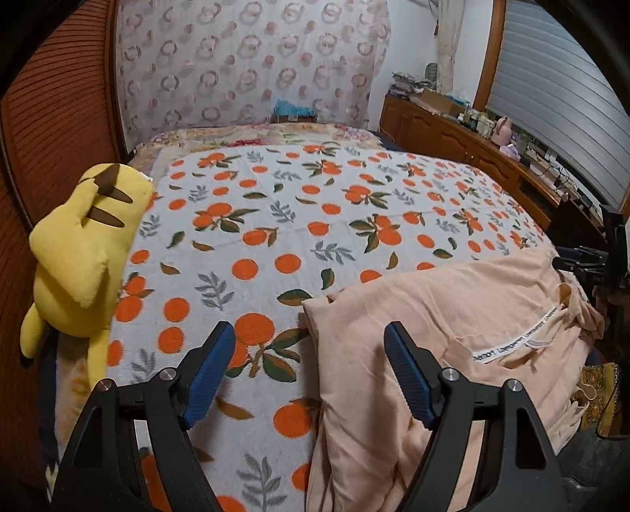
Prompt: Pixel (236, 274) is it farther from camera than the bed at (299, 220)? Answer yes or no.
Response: no

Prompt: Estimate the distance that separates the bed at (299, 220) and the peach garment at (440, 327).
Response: 16.0 cm

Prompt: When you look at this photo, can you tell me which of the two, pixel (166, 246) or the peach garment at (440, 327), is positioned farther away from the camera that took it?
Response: pixel (166, 246)

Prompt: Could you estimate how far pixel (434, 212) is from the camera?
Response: 28.3 cm

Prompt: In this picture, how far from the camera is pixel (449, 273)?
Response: 18.6 cm

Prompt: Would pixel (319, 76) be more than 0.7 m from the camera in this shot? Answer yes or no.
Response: yes

